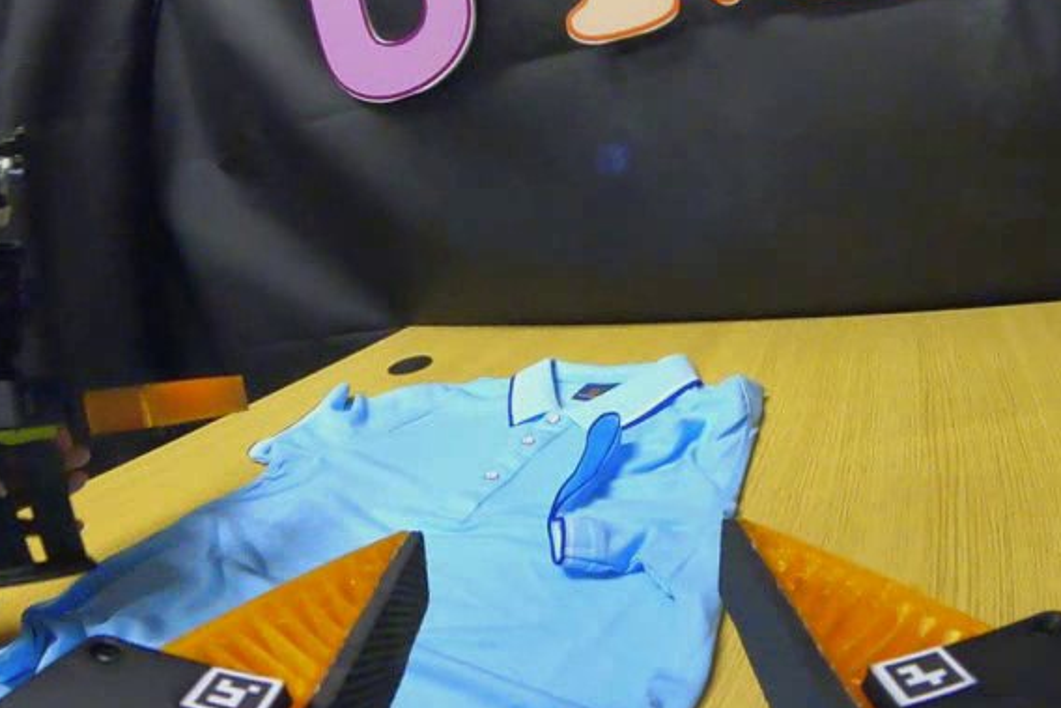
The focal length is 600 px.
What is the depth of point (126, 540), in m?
0.35
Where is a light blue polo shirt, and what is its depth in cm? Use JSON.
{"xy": [555, 471], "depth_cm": 38.5}
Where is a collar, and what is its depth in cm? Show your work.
Pixel: (647, 382)
Endpoints: (510, 394), (685, 389)
Apparent span = √((685 − 510)² + (394 − 389)²) = 175 px
Physical span ≈ 15.2 cm
Depth = focal length × physical span / apparent span = 600 × 15.2 / 175 = 52.1 cm
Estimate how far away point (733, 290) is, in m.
0.62
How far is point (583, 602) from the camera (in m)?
0.26
